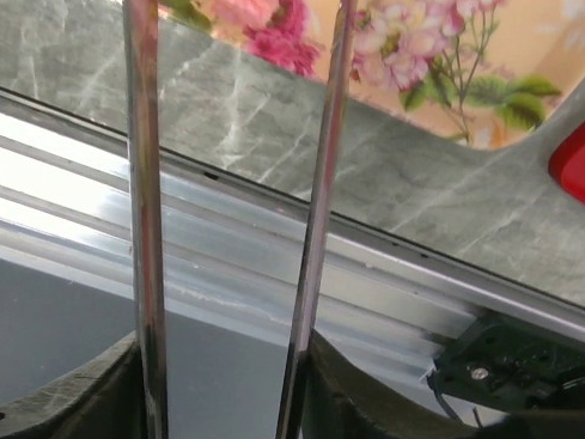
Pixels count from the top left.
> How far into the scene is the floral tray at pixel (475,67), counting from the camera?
Around 19.0 centimetres.
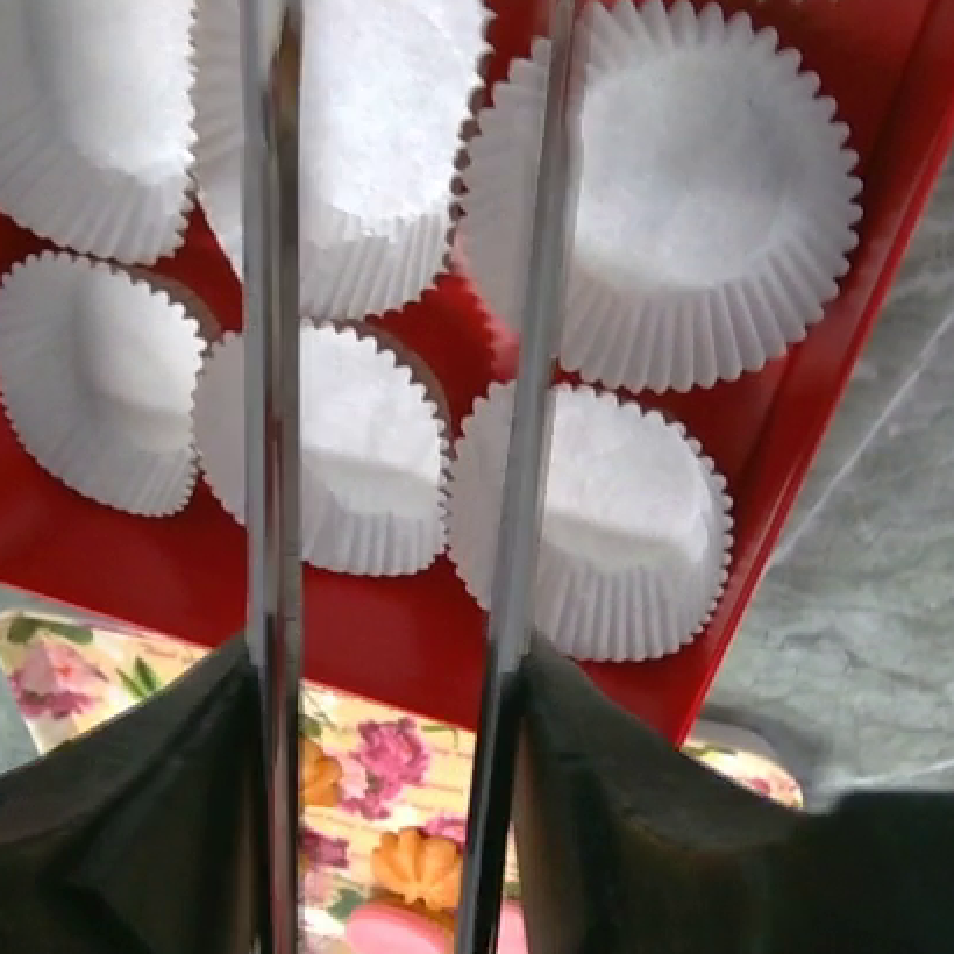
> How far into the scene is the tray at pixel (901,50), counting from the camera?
Around 16.4 centimetres.
